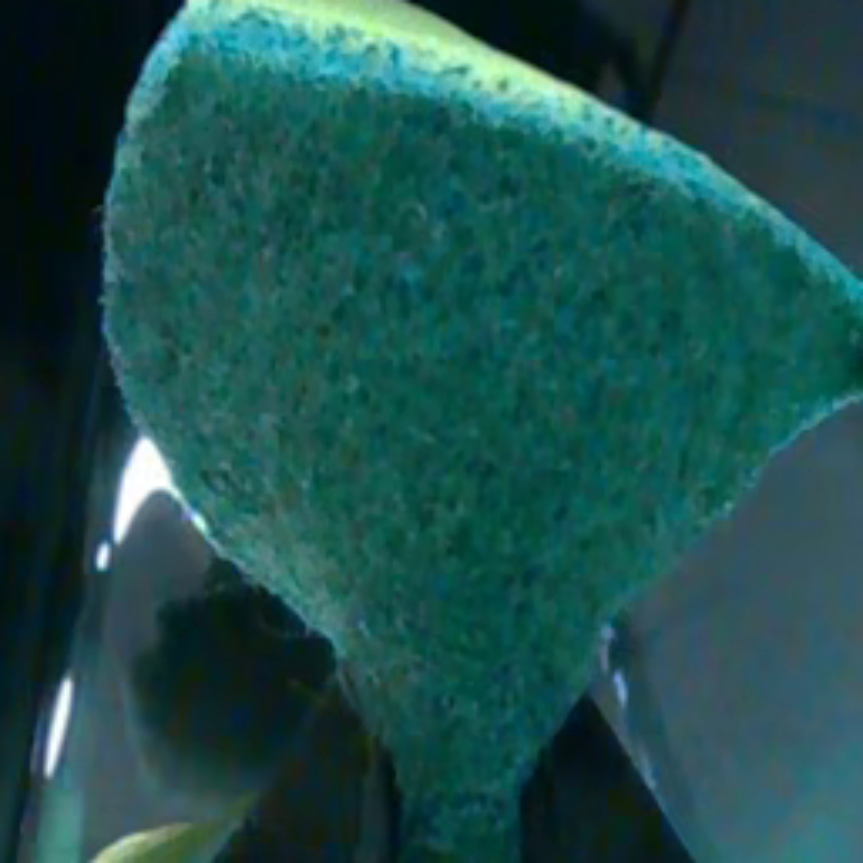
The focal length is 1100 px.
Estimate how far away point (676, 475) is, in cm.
7.6
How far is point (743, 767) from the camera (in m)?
0.142
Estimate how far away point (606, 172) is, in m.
0.072
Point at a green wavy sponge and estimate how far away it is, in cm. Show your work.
Position in the image: (481, 334)
Edge pixels: (111, 193), (630, 598)
Size in the image = sqrt((630 - 111)^2 + (598 - 193)^2) = 658 px
Real size: about 4.7 cm
Distance = focal length * real size / size in the image = 1100 * 4.7 / 658 = 7.9 cm
